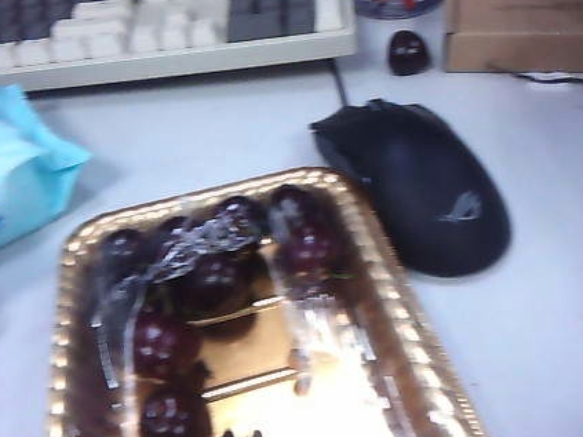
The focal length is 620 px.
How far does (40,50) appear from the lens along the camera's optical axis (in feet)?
1.36

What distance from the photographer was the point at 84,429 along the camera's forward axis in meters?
0.22

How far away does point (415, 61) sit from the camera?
1.358 ft

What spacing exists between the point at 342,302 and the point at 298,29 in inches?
8.69

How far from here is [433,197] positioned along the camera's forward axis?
0.904 ft

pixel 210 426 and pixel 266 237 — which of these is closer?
pixel 210 426

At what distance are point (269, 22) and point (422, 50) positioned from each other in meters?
0.10

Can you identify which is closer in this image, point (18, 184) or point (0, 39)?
point (18, 184)

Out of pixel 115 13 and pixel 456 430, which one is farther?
pixel 115 13

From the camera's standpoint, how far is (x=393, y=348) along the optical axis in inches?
8.82

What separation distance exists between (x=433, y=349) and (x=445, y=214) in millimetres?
74

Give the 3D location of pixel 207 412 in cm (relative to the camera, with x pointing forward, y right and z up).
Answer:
(21.5, -2.8, -6.6)

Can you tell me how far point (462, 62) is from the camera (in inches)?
16.23

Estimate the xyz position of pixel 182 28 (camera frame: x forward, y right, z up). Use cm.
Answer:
(41.6, -7.3, 12.7)

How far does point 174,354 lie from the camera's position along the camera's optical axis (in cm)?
23.1

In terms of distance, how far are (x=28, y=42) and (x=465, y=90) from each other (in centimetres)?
29.0

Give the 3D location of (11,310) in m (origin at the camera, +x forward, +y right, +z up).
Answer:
(0.291, -0.128, -0.042)

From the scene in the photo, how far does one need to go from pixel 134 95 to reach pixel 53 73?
53 millimetres

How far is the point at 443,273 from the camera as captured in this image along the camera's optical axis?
276 millimetres

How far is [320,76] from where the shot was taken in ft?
1.40

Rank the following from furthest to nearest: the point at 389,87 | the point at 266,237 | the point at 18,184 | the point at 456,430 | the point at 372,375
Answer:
the point at 389,87 → the point at 18,184 → the point at 266,237 → the point at 372,375 → the point at 456,430

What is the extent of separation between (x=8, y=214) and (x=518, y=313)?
248mm

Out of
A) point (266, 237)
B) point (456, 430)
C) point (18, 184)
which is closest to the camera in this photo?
point (456, 430)
